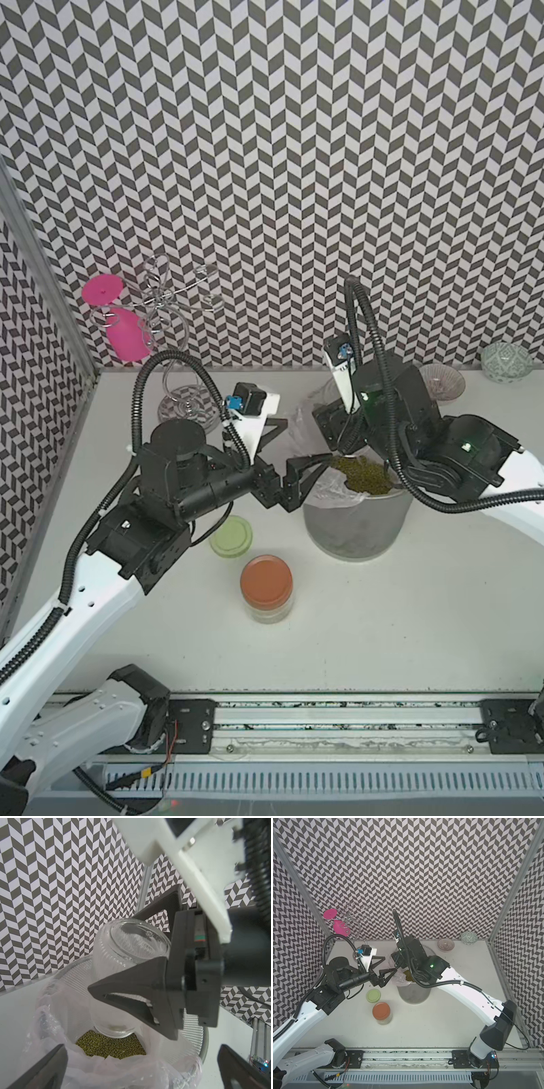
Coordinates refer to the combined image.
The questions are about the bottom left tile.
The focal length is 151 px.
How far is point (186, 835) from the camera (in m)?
0.074
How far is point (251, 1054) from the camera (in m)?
0.503
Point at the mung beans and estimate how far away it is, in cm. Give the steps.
Pixel: (112, 1046)
Opposite edges: (76, 1042), (143, 1047)
Size in the image = sqrt((143 - 76)^2 + (1047 - 1042)^2) = 67 px
Physical size ≈ 15.3 cm
Depth = focal length * physical size / size in the image = 151 * 15.3 / 67 = 34.5 cm
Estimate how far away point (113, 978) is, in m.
0.114
